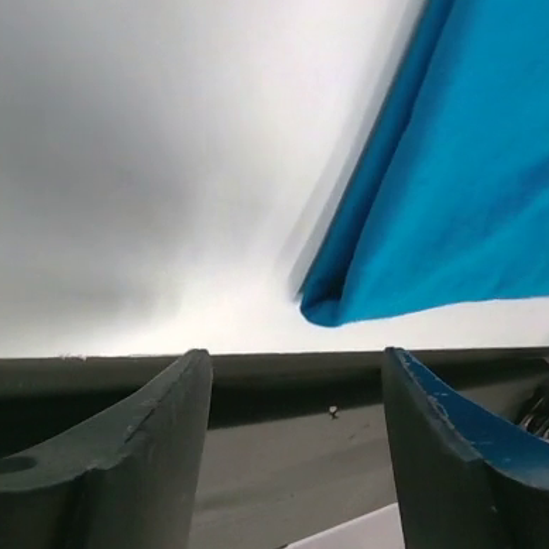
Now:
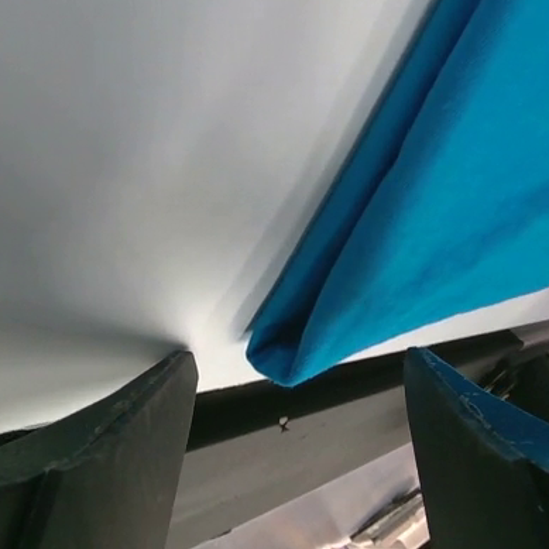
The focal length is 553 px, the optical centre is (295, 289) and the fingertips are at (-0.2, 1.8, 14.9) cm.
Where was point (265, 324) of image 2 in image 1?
[314, 280]
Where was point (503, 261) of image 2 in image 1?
[515, 243]
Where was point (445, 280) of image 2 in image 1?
[464, 246]
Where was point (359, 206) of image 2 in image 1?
[383, 166]
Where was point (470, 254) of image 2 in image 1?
[483, 223]
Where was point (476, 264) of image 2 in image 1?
[491, 235]
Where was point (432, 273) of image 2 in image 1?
[451, 236]
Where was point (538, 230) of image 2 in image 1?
[543, 207]
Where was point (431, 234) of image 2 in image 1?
[445, 199]
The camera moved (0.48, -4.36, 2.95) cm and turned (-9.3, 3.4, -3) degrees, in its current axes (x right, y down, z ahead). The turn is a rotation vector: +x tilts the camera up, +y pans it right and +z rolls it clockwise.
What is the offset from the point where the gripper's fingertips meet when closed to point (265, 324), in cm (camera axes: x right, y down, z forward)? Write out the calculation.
Same point in image 1: (314, 280)
Lens distortion: small
Without the rotation = (314, 280) rotated by (9.3, -3.4, 3) degrees = (284, 189)
Disparity in y = 189 − 324 = -135 px
Pixels from centre = 189 − 289 = -100 px
Depth = (focal length × move down − pixels from centre × move ahead) ÷ disparity = (553 × (-4.36) − (-100) × 2.95) ÷ (-135) = (-2411.08 − (-295)) ÷ (-135) = -2116.08 ÷ (-135) = 15.7 cm
Right of the camera = (x − centre x) × depth ÷ focal length = (265 − 295) × 15.7 ÷ 553 = -0.9 cm
Down from the camera = (y − centre y) × depth ÷ focal length = (324 − 289) × 15.7 ÷ 553 = 1.0 cm
From the fingertips = (right, down, depth) − fingertips = (-0.9, 1.0, 15.7) − (-0.2, 1.8, 14.9) = (-0.7, -0.8, 0.8) cm
Between the fingers? maybe
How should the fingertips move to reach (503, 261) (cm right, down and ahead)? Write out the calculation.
Same point in image 1: (515, 243)
Lens distortion: small
Without the rotation = (515, 243) rotated by (9.3, -3.4, 3) degrees = (487, 164)
Disparity in y = 164 − 261 = -97 px
Pixels from centre = 164 − 289 = -125 px
Depth = (focal length × move down − pixels from centre × move ahead) ÷ disparity = (553 × (-4.36) − (-125) × 2.95) ÷ (-97) = (-2411.08 − (-368.75)) ÷ (-97) = -2042.33 ÷ (-97) = 21.1 cm
Right of the camera = (x − centre x) × depth ÷ focal length = (503 − 295) × 21.1 ÷ 553 = 7.9 cm
Down from the camera = (y − centre y) × depth ÷ focal length = (261 − 289) × 21.1 ÷ 553 = -1.1 cm
From the fingertips = (right, down, depth) − fingertips = (7.9, -1.1, 21.1) − (-0.2, 1.8, 14.9) = (8.1, -2.9, 6.2) cm
Between the fingers? no
